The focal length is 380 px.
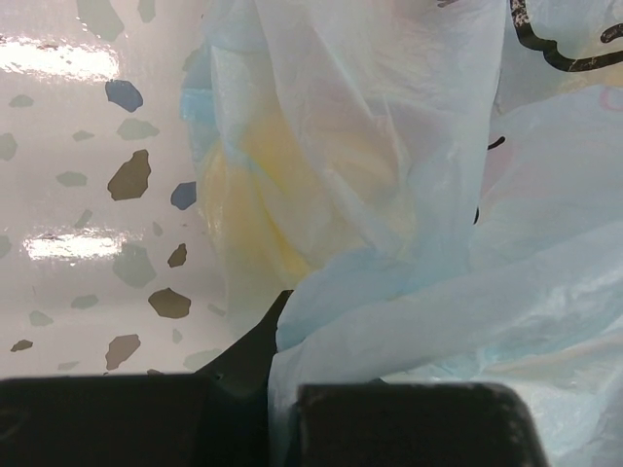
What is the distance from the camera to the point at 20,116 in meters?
0.15

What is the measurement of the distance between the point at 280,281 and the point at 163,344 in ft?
0.23

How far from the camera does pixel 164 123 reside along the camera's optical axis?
0.571 ft

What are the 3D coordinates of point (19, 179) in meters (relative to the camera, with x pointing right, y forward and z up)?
(-0.127, 0.160, 0.024)

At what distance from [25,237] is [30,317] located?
1.51 inches

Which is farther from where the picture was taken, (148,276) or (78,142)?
(148,276)

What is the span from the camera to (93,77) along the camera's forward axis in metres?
0.16

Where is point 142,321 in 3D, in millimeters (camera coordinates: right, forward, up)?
(-90, 193, -43)

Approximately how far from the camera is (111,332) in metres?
0.19

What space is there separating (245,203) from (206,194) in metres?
0.02

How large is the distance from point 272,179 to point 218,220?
3.8 cm

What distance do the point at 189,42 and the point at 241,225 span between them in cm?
8.7

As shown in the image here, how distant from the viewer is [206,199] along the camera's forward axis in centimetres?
18.8

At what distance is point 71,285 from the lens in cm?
17.8

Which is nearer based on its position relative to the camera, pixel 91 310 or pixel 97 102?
pixel 97 102

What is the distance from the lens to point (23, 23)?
0.15m

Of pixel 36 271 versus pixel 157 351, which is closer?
pixel 36 271

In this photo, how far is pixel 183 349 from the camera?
0.20 meters

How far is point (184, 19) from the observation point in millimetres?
166

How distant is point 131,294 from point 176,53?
0.12 m

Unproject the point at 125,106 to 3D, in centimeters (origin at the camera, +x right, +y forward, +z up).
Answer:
(-8.5, 16.7, 5.8)
